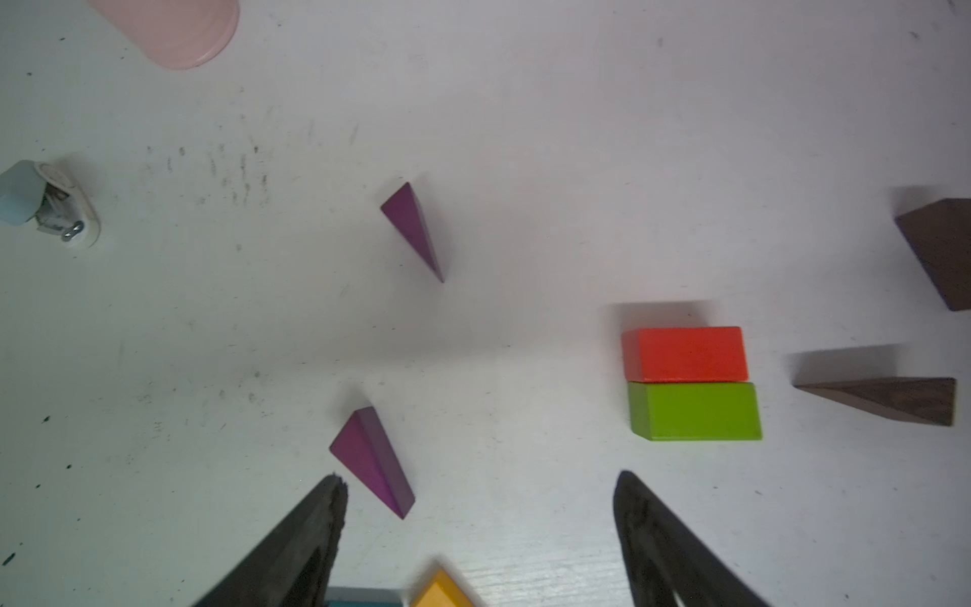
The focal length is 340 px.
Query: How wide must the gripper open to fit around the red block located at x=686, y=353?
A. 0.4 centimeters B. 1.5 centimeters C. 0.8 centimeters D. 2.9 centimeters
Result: D. 2.9 centimeters
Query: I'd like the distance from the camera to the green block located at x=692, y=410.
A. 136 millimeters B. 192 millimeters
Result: B. 192 millimeters
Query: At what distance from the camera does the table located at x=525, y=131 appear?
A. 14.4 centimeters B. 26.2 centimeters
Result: B. 26.2 centimeters
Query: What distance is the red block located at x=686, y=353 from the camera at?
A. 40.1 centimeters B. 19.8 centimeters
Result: B. 19.8 centimeters
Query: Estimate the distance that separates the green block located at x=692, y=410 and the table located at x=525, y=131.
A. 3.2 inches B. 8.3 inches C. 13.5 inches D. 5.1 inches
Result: B. 8.3 inches
